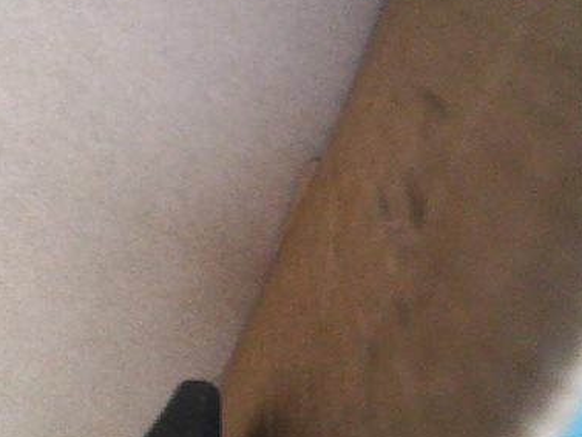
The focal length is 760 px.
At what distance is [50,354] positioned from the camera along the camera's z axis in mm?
171

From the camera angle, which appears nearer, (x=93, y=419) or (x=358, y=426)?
(x=358, y=426)

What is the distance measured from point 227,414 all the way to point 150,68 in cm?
7.0

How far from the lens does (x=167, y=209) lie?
6.34 inches

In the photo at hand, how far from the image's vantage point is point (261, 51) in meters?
0.15

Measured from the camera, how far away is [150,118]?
0.16 meters

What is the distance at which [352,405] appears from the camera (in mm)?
81

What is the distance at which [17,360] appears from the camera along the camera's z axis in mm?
172

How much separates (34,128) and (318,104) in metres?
0.06

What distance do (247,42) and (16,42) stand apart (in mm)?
47

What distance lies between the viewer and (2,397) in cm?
17.4

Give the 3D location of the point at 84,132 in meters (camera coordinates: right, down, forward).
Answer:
(-0.043, -0.018, 0.158)

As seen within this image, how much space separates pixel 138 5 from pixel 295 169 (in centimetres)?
4.5

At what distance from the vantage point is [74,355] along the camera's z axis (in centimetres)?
17.0

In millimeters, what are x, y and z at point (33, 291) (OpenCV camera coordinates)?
(-57, 16, 167)

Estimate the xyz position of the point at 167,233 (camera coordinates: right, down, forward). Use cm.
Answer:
(-2.6, 0.3, 16.2)

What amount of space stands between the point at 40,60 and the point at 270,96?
47mm

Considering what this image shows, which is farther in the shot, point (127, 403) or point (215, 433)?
point (127, 403)

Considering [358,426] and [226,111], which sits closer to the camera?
[358,426]

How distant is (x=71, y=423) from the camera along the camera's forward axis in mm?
174
